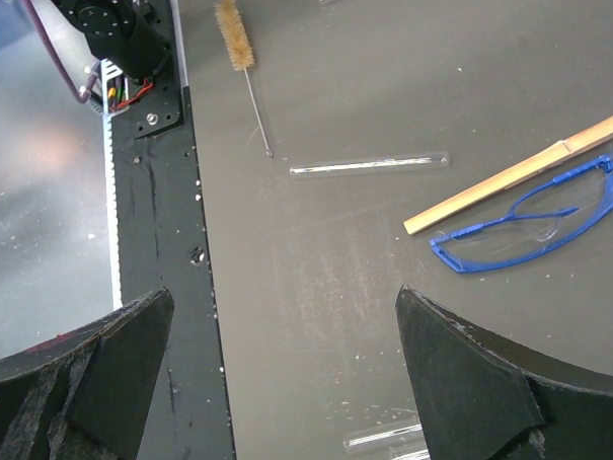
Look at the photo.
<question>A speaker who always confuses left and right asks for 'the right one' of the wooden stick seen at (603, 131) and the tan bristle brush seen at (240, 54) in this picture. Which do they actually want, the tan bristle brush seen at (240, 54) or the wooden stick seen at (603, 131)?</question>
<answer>The tan bristle brush.</answer>
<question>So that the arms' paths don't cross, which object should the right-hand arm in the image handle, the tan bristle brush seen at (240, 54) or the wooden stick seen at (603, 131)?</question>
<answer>The wooden stick.</answer>
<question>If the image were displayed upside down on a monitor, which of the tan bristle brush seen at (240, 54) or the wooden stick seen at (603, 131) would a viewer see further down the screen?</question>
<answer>The tan bristle brush.</answer>
